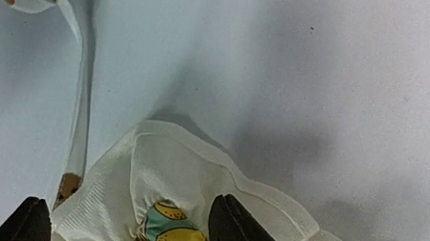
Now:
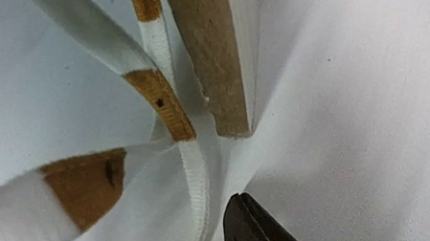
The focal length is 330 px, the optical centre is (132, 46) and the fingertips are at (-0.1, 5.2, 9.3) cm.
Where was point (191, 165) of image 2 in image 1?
[67, 12]
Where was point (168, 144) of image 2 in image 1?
[52, 2]
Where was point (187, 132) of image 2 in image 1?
out of view
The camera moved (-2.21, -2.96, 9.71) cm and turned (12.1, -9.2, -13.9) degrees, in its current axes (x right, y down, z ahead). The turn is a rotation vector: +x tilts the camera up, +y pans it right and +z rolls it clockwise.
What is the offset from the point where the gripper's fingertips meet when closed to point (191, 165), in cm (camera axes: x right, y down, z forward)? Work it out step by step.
Same point in image 1: (67, 12)
Lens distortion: too large to triangulate
Depth ≈ 11.7 cm
Right of the camera ≈ 2.2 cm
Down from the camera ≈ 4.5 cm
Offset = (right, down, depth) − fingertips = (2.2, 4.5, 11.7) − (-0.1, 5.2, 9.3) = (2.3, -0.7, 2.4) cm
Would closing now pinch that exact spot? no
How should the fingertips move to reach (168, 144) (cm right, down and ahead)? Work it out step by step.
Same point in image 1: (52, 2)
Lens distortion: small
With the camera's turn undone = (52, 2) rotated by (-12.1, 9.2, 13.9) degrees = (111, 61)
Shift in y = 61 − 144 = -83 px
Pixels from centre = 61 − 46 = 15 px
Depth = (focal length × move down − pixels from centre × move ahead) ÷ shift = (330 × (-2.96) − 15 × 9.71) ÷ (-83) = (-976.8 − 145.65) ÷ (-83) = -1122.45 ÷ (-83) = 13.5 cm
Right of the camera ≈ 1.5 cm
Down from the camera ≈ 4.2 cm
Offset = (right, down, depth) − fingertips = (1.5, 4.2, 13.5) − (-0.1, 5.2, 9.3) = (1.6, -1.0, 4.2) cm
Would closing now pinch that exact spot? no
